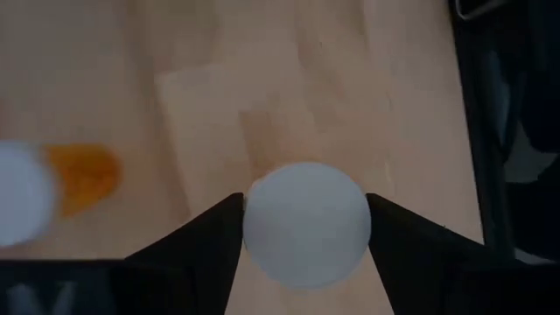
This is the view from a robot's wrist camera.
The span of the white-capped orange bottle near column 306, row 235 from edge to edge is 4.3cm.
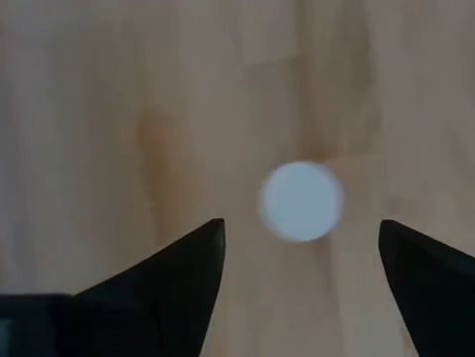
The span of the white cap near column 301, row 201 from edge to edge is 4.6cm.
